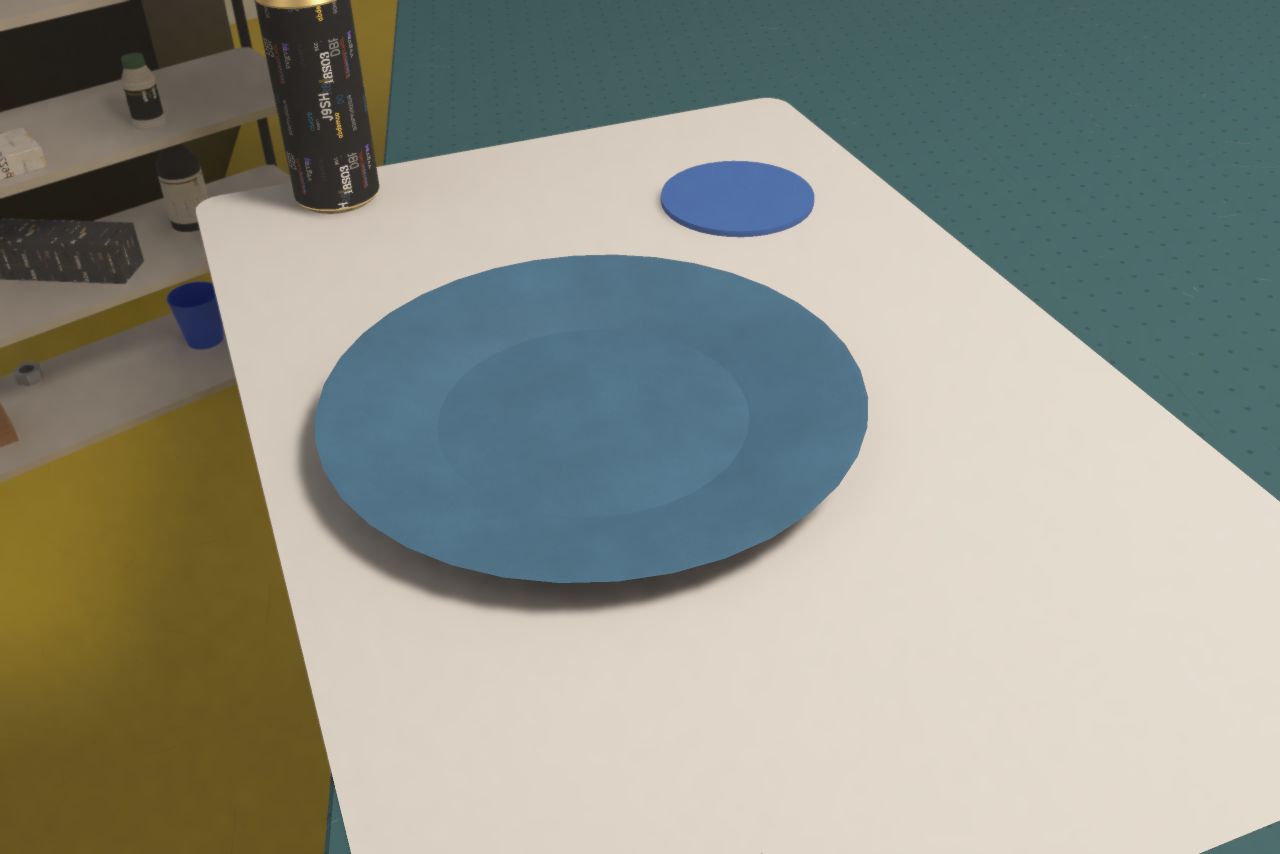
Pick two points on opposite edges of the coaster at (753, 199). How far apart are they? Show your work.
Real span ≈ 9.4 cm
Edge pixels: (661, 199), (813, 199)
Apparent span = 813 - 661 = 152 px
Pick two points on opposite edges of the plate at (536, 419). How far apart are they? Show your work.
Real span ≈ 25.4 cm
Edge pixels: (315, 419), (867, 419)
Apparent span = 867 - 315 = 552 px
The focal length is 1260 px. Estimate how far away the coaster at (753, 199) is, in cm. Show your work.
Depth = focal length · real span / apparent span = 1260 · 9.4 / 152 = 77.9 cm
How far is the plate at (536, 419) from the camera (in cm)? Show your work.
Depth = focal length · real span / apparent span = 1260 · 25.4 / 552 = 58.0 cm
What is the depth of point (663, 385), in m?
0.62
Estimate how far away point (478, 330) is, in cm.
65.6
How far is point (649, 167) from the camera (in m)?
0.83
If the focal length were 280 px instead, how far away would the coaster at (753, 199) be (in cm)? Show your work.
Depth = focal length · real span / apparent span = 280 · 9.4 / 152 = 17.3 cm
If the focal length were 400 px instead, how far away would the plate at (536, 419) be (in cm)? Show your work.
Depth = focal length · real span / apparent span = 400 · 25.4 / 552 = 18.4 cm
